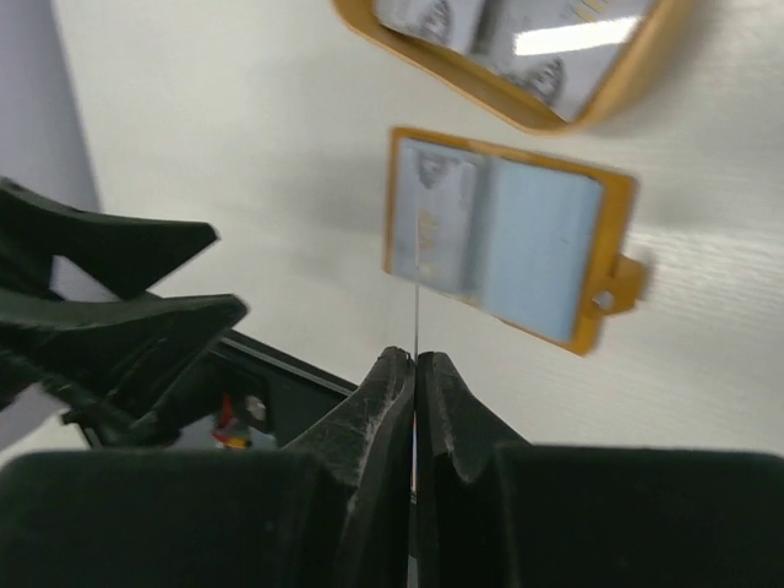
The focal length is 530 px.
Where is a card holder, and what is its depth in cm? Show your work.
Pixel: (506, 223)
Edges: (494, 315), (530, 154)
Apparent span = √((530 - 494)² + (315 - 154)²) = 165 px
Real span ≈ 9.9 cm
Depth = focal length · real span / apparent span = 530 · 9.9 / 165 = 31.8 cm
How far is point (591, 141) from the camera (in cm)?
26.7
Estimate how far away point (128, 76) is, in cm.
54.6
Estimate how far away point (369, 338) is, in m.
0.427
